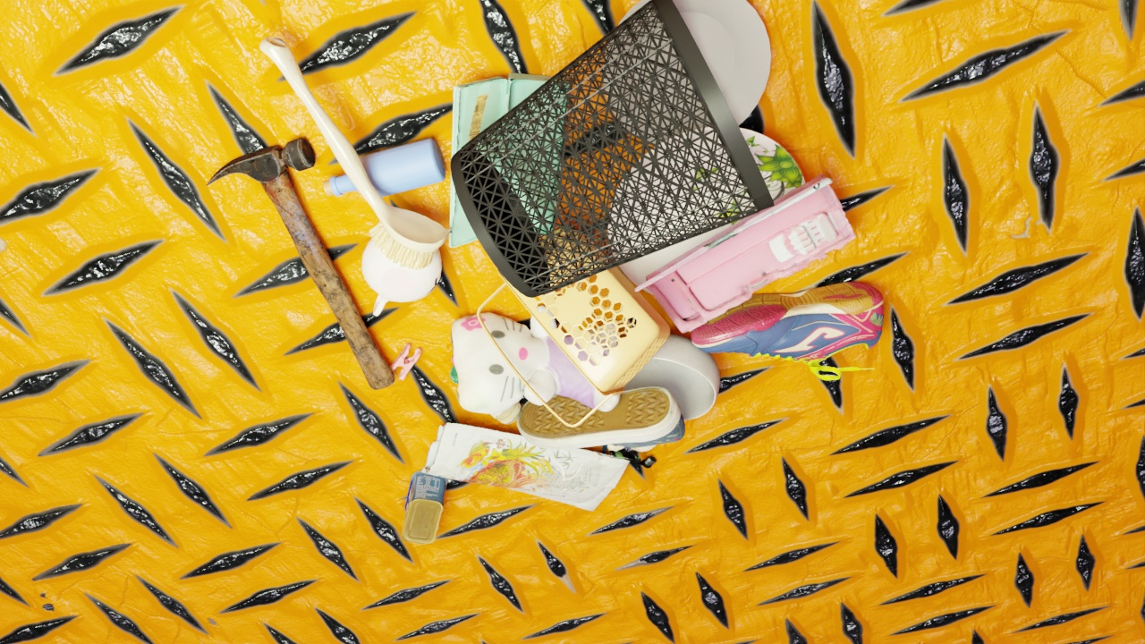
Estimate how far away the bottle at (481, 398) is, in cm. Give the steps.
Edges: (457, 394), (523, 395)
True span across the view ~ 8.7 cm
Apparent span = sqrt((523 - 457)**2 + (395 - 394)**2) = 66 px
Focal length ~ 820 px
Distance = focal length * true span / apparent span = 820 * 8.7 / 66 = 108.1 cm
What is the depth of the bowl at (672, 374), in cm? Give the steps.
Edges: (643, 367), (714, 404)
True span across the view ~ 10.3 cm
Apparent span = sqrt((714 - 643)**2 + (404 - 367)**2) = 80 px
Distance = focal length * true span / apparent span = 820 * 10.3 / 80 = 105.6 cm
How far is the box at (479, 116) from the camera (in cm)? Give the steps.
Edges: (527, 74), (449, 246)
True span across the view ~ 20.5 cm
Apparent span = sqrt((527 - 449)**2 + (246 - 74)**2) = 189 px
Distance = focal length * true span / apparent span = 820 * 20.5 / 189 = 88.9 cm
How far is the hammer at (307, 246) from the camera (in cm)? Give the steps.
Edges: (224, 165), (394, 382)
True span across the view ~ 32.6 cm
Apparent span = sqrt((394 - 224)**2 + (382 - 165)**2) = 276 px
Distance = focal length * true span / apparent span = 820 * 32.6 / 276 = 96.9 cm
